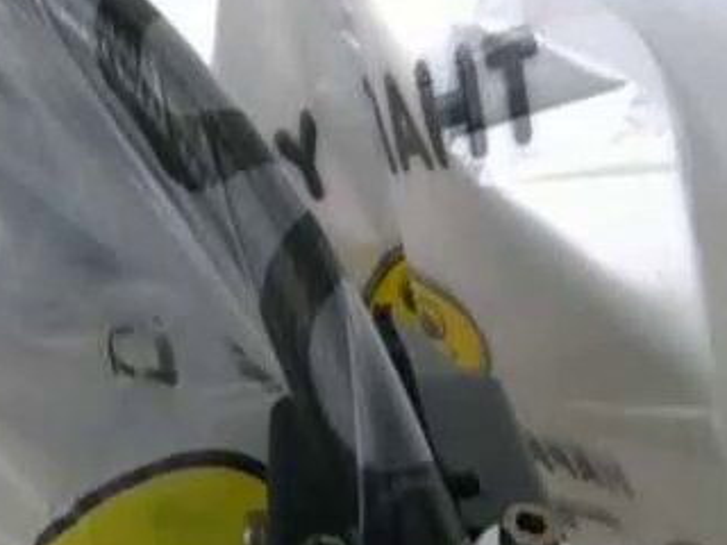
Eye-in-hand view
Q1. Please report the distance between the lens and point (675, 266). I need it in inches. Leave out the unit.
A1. 10.7

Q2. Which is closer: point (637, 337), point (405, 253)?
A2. point (637, 337)

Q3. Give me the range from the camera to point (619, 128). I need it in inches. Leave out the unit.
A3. 11.0

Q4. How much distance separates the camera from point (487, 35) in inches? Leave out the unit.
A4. 11.6

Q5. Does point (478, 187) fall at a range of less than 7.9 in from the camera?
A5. no

